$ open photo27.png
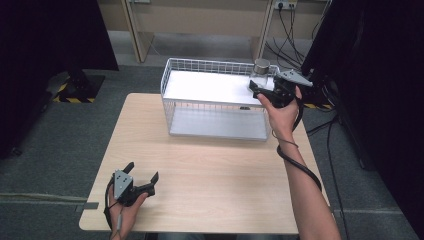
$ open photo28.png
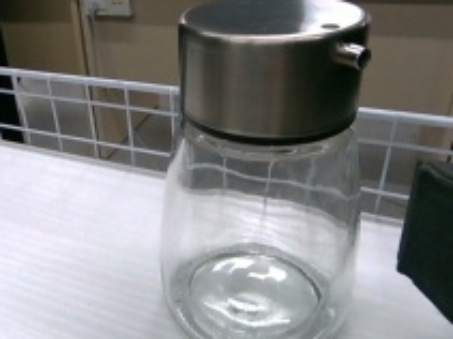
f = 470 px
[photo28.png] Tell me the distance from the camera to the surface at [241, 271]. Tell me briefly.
Close to 14.2 centimetres.
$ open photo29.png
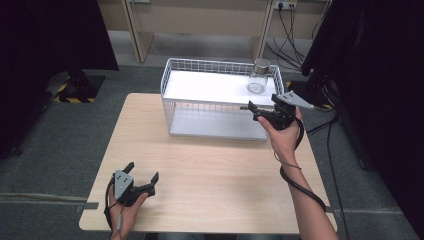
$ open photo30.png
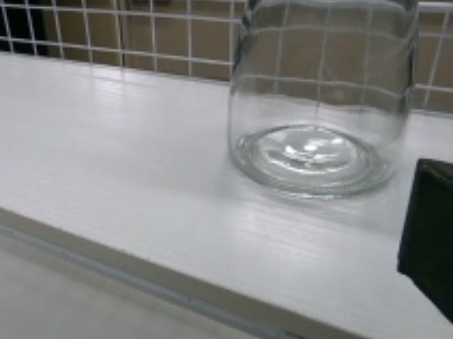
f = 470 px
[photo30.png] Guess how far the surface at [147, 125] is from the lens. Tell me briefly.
22.8 centimetres, roughly.
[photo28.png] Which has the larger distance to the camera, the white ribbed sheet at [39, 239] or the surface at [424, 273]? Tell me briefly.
That's the white ribbed sheet at [39, 239].
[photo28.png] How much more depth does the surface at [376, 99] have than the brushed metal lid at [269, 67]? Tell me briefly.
Roughly 134.3 centimetres.
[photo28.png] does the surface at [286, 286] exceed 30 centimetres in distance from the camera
nope
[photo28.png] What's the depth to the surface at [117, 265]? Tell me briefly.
Roughly 19.6 centimetres from the viewpoint.
